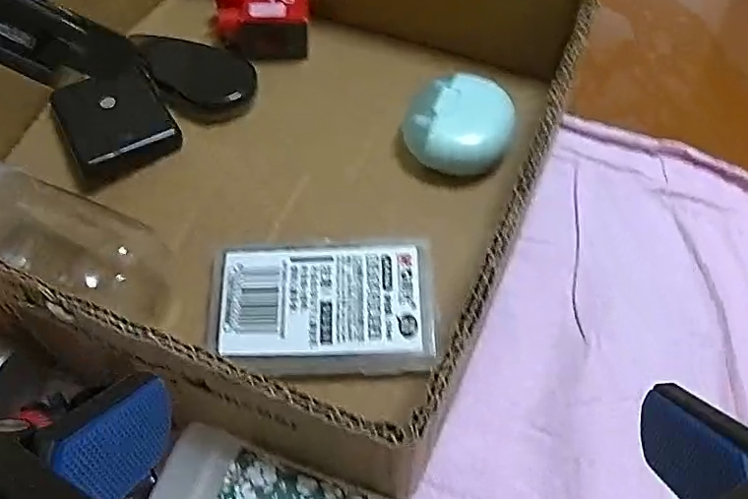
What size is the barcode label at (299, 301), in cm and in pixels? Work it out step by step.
Actual size ≈ 7.8 cm
Edge pixels: (218, 303), (421, 298)
Size in pixels = √((421 - 218)² + (303 - 298)²) = 203 px
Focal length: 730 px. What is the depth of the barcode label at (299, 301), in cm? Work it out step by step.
Depth = focal length · actual size / size in pixels = 730 · 7.8 / 203 = 28.0 cm
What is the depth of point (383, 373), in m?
0.27
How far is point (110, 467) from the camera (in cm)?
11.3
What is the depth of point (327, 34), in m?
0.40
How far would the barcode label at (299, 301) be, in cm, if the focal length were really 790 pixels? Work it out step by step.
Depth = focal length · actual size / size in pixels = 790 · 7.8 / 203 = 30.4 cm
